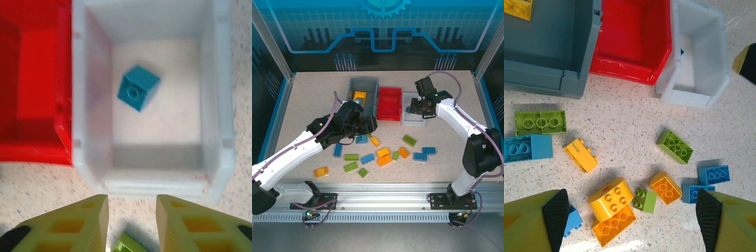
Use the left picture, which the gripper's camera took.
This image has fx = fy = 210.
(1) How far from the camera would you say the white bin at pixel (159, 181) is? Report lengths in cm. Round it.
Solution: Approx. 18 centimetres
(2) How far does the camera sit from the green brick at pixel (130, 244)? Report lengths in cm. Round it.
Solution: Approx. 22 centimetres
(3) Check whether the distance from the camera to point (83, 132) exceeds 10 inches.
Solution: No
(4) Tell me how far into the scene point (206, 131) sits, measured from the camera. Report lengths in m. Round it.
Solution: Approx. 0.20 metres
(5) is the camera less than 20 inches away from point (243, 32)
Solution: Yes
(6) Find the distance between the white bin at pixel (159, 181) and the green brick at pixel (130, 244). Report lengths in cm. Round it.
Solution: Approx. 9 centimetres
